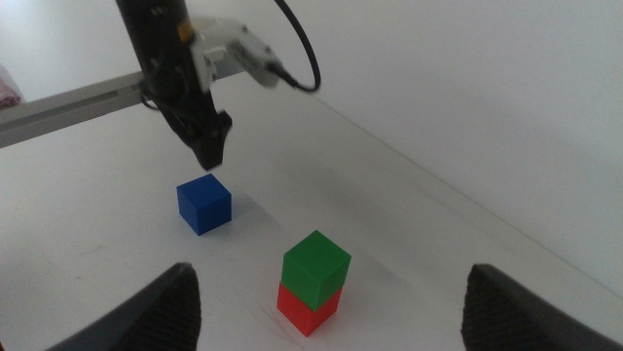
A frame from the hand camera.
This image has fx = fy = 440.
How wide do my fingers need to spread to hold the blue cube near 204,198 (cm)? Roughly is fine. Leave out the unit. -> 7
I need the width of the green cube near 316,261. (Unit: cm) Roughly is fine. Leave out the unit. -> 7
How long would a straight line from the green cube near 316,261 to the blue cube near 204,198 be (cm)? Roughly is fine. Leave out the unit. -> 19
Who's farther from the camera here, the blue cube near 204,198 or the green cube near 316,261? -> blue cube
